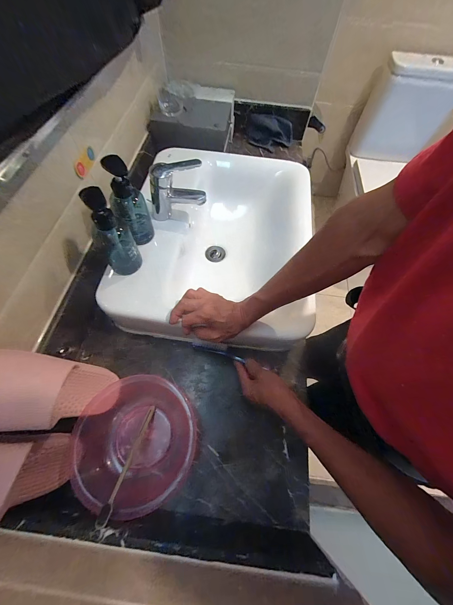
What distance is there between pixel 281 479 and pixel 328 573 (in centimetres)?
12.8

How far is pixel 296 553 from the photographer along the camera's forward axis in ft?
1.06

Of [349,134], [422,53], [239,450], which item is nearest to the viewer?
[239,450]

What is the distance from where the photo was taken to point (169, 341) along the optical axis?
52.4 centimetres

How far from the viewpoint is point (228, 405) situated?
18.53 inches

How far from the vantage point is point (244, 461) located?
42.9 cm

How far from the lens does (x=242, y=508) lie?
39.5 centimetres

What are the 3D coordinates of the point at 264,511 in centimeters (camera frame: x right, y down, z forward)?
(6.5, 35.6, 39.6)

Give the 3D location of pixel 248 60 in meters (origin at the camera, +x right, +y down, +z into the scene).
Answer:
(0.071, -0.766, 0.735)

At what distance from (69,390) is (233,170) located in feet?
2.13

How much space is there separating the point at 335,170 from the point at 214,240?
1126mm

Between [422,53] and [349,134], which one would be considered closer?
[422,53]

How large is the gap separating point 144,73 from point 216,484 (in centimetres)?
100.3

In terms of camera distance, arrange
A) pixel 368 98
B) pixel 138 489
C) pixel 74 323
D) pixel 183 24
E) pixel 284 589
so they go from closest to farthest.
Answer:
1. pixel 284 589
2. pixel 138 489
3. pixel 74 323
4. pixel 183 24
5. pixel 368 98

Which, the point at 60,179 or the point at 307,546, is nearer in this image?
the point at 307,546

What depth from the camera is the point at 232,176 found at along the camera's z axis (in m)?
0.66

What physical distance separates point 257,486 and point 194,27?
1.15 m

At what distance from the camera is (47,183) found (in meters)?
0.39

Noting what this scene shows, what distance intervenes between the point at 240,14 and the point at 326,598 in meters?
1.35

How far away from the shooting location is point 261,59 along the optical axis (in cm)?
72.2

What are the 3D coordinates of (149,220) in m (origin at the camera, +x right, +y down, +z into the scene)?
(-0.162, -0.173, 0.489)

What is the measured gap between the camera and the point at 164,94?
689mm

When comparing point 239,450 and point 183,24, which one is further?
point 183,24
